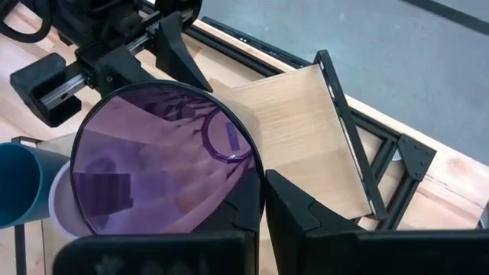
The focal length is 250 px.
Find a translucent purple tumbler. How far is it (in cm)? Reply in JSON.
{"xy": [163, 153], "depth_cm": 14.4}
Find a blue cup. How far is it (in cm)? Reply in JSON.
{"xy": [23, 160], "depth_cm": 25.9}
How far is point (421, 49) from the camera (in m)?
1.331
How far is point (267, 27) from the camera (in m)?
1.448
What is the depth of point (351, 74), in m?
1.338
